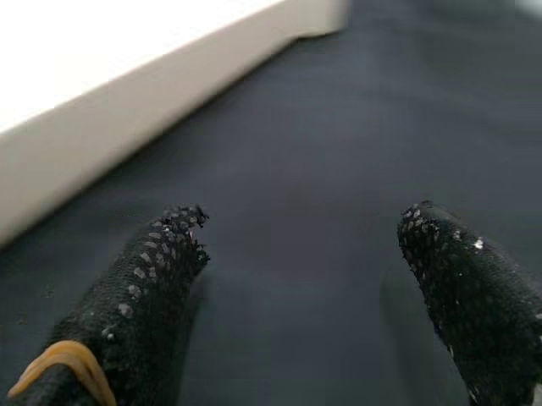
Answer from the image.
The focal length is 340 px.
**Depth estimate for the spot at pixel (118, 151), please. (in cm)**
14.9 centimeters

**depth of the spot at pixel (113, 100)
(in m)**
0.131 meters

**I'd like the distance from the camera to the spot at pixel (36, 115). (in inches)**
4.2 inches

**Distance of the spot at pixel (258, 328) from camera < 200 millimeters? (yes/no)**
Yes

